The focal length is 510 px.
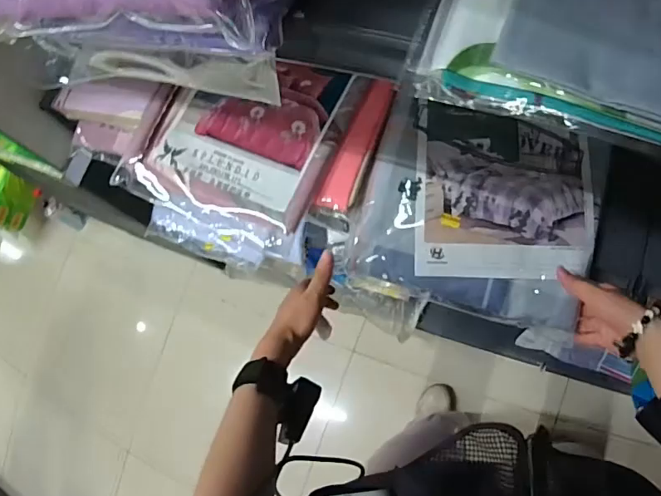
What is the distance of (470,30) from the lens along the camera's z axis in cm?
24.9

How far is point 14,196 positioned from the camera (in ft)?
4.460

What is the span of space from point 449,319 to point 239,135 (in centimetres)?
73.5

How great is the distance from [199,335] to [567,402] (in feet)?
3.295

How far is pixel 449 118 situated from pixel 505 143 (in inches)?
2.77

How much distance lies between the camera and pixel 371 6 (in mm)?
314

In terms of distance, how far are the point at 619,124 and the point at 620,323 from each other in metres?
0.284

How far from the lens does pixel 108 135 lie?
73.9cm

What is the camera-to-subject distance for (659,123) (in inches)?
8.24

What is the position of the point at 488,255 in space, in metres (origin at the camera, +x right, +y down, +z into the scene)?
(0.171, 0.008, 0.537)

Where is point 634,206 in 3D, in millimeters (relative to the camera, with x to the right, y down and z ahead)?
(349, -49, 515)

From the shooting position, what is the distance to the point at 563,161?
1.752 ft

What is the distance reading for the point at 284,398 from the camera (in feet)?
1.572

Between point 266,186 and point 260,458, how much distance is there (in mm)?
303

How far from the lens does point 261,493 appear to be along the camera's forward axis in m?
0.374

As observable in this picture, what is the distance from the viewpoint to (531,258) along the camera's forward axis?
1.718 feet

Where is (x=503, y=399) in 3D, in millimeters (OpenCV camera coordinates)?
(426, 380, 1187)
